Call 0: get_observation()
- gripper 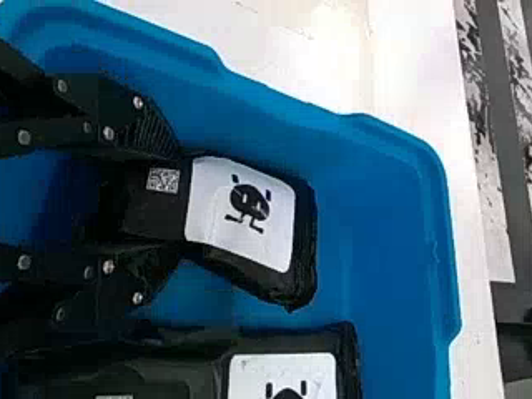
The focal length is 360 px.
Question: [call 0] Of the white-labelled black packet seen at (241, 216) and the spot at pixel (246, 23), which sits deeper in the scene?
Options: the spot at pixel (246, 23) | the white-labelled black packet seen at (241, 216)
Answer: the spot at pixel (246, 23)

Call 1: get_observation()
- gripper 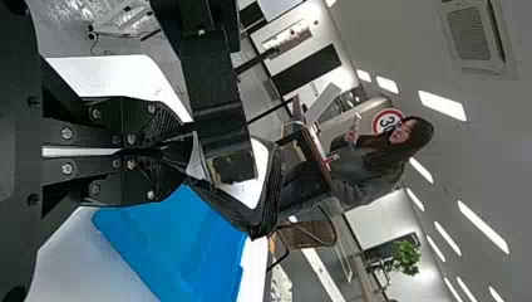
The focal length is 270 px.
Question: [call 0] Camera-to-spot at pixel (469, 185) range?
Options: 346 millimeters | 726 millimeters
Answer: 346 millimeters

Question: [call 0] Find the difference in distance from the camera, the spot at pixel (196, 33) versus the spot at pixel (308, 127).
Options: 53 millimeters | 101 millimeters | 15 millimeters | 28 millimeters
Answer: 53 millimeters

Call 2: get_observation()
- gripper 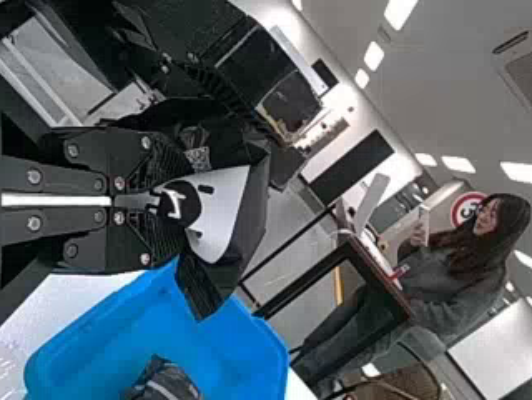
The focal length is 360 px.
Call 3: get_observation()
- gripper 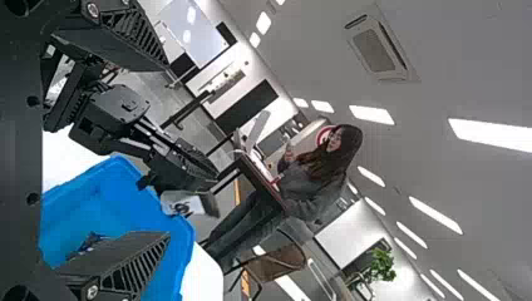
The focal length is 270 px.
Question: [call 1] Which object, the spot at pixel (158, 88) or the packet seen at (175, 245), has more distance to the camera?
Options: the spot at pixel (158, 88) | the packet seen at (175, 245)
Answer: the spot at pixel (158, 88)

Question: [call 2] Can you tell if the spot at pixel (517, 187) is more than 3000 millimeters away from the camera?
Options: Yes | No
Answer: Yes

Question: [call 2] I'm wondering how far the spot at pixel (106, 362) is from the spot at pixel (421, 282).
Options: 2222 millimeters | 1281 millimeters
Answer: 1281 millimeters

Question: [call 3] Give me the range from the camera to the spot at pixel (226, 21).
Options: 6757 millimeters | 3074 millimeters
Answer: 6757 millimeters

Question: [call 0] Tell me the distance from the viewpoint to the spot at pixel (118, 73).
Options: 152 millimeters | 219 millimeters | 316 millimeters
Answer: 152 millimeters

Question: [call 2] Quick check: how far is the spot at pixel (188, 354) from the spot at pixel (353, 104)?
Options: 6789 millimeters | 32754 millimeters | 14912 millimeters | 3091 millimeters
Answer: 6789 millimeters

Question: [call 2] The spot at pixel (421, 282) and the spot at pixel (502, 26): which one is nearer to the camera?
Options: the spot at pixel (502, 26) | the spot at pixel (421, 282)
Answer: the spot at pixel (421, 282)

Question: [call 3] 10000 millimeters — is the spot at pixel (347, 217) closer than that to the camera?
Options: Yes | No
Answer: Yes

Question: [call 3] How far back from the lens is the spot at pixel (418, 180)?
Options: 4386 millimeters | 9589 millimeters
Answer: 4386 millimeters

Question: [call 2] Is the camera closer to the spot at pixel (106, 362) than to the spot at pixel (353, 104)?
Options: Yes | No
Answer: Yes

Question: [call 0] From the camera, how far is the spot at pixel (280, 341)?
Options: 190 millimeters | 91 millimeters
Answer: 190 millimeters

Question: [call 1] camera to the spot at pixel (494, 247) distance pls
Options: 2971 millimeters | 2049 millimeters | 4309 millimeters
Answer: 4309 millimeters

